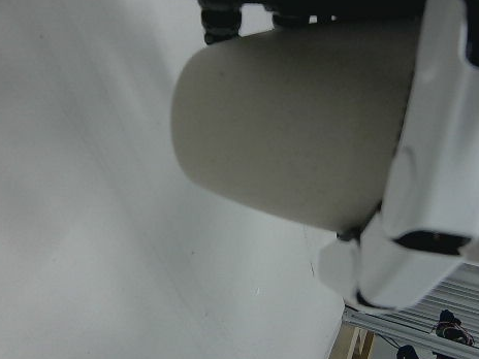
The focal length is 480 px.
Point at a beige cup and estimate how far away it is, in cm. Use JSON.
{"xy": [288, 134], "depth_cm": 11.9}
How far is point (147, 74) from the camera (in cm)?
32.8
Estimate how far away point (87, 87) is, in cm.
28.1
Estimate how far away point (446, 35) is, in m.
0.077
